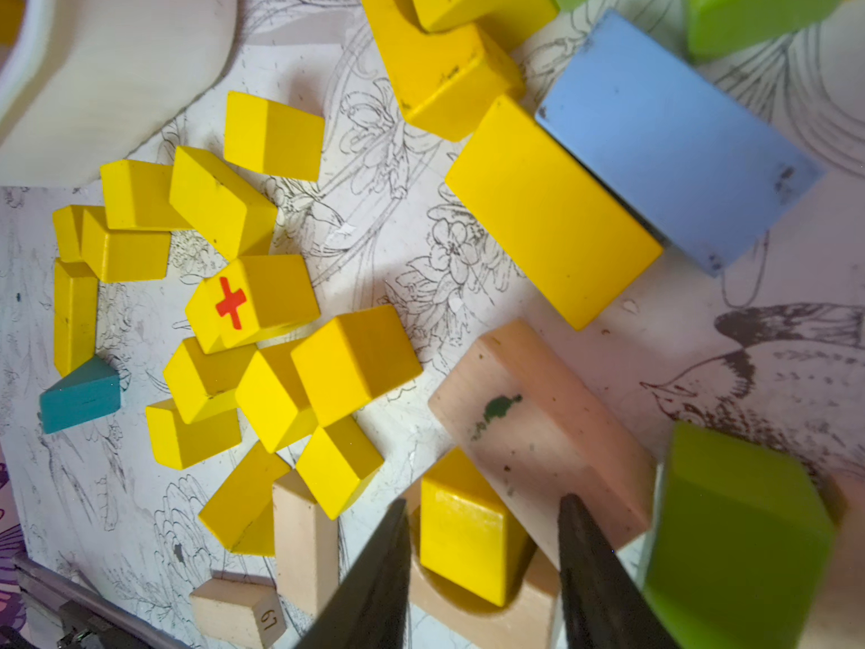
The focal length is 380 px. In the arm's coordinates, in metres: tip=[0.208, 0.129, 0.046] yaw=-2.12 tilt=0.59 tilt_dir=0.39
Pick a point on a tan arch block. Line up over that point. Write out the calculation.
Tan arch block: pixel (480, 617)
Where the gripper would land: (506, 495)
Offset right in the image ≈ -0.009 m
Offset up in the image ≈ -0.039 m
Image right, in the arm's axes = (cos(yaw), sin(yaw)) = (cos(-2.12), sin(-2.12)) = (-0.522, -0.853)
Image up, in the arm's axes = (-sin(yaw), cos(yaw)) = (0.853, -0.522)
Move = offset right × image right + offset up × image up = -0.009 × (-0.522, -0.853) + (-0.039) × (0.853, -0.522) = (-0.029, 0.028) m
Target = tip + move = (0.208, 0.129) + (-0.029, 0.028) = (0.179, 0.157) m
Distance to move = √((-0.029)² + 0.028²) = 0.040 m
Lined up before the move (within 0.02 m)? 0.040 ≥ 0.02, so no
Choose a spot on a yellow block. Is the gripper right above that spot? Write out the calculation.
Yellow block: pixel (467, 535)
Where the gripper would land: (506, 495)
Offset right in the image ≈ -0.013 m
Offset up in the image ≈ -0.016 m
Image right, in the arm's axes = (cos(yaw), sin(yaw)) = (cos(-2.12), sin(-2.12)) = (-0.522, -0.853)
Image up, in the arm's axes = (-sin(yaw), cos(yaw)) = (0.853, -0.522)
Move = offset right × image right + offset up × image up = -0.013 × (-0.522, -0.853) + (-0.016) × (0.853, -0.522) = (-0.007, 0.019) m
Target = tip + move = (0.208, 0.129) + (-0.007, 0.019) = (0.201, 0.148) m
Distance to move = √((-0.007)² + 0.019²) = 0.02025 m
Lined up (within 0.02 m)? 0.02025 ≥ 0.02, so no
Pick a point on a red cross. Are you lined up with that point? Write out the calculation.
Red cross: pixel (231, 303)
Where the gripper would land: (506, 495)
Offset right in the image ≈ -0.123 m
Offset up in the image ≈ 0.042 m
Image right, in the arm's axes = (cos(yaw), sin(yaw)) = (cos(-2.12), sin(-2.12)) = (-0.522, -0.853)
Image up, in the arm's axes = (-sin(yaw), cos(yaw)) = (0.853, -0.522)
Move = offset right × image right + offset up × image up = -0.123 × (-0.522, -0.853) + 0.042 × (0.853, -0.522) = (0.100, 0.083) m
Target = tip + move = (0.208, 0.129) + (0.100, 0.083) = (0.308, 0.212) m
Distance to move = √(0.100² + 0.083²) = 0.130 m
Lined up (within 0.02 m)? 0.130 ≥ 0.02, so no
